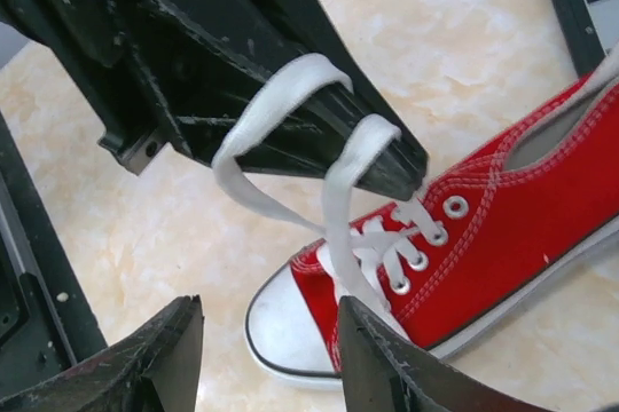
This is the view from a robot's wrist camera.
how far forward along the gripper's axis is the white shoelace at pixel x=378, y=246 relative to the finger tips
7.2 centimetres
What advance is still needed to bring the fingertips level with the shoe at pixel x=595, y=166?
7.8 centimetres
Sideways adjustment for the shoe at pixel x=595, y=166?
13.9 centimetres to the right
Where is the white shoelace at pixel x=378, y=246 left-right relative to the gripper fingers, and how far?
5.2 centimetres to the right
